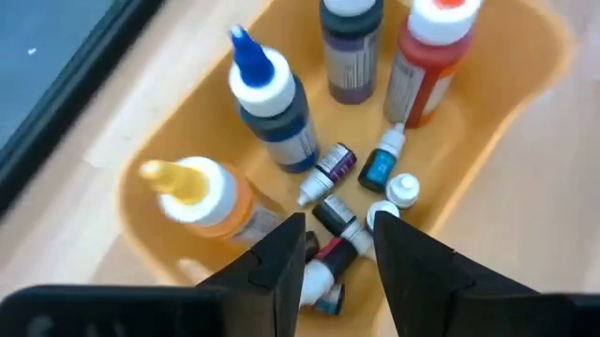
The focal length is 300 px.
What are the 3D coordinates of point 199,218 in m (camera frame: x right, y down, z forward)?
(-0.040, 0.018, 0.118)

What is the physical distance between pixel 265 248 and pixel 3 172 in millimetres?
273

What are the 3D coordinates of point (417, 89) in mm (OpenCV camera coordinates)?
(64, -46, 170)

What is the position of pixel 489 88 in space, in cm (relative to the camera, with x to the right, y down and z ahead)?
(11.3, -5.0, 18.2)

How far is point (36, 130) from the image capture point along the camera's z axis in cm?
24.1

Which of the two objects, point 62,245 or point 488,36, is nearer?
point 488,36

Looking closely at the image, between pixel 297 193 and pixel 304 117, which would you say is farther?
pixel 297 193

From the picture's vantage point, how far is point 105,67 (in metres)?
0.27

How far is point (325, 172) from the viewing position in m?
0.20

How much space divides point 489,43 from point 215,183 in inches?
6.49

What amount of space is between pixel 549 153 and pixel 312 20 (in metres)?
0.18

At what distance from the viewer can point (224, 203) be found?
124mm

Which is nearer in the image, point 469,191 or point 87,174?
point 469,191

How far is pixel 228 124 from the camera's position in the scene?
19.0cm

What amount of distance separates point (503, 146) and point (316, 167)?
5.05 inches

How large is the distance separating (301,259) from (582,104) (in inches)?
9.26

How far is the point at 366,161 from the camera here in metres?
0.21

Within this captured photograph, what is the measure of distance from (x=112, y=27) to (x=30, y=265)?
20.4 centimetres

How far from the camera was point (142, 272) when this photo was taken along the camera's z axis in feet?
0.70

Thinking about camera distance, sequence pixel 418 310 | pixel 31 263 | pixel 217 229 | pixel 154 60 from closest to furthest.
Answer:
pixel 418 310
pixel 217 229
pixel 31 263
pixel 154 60

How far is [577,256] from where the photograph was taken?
0.18m

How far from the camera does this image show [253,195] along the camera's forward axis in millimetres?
143

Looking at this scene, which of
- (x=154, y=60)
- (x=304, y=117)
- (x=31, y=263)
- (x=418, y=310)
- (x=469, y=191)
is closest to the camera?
(x=418, y=310)
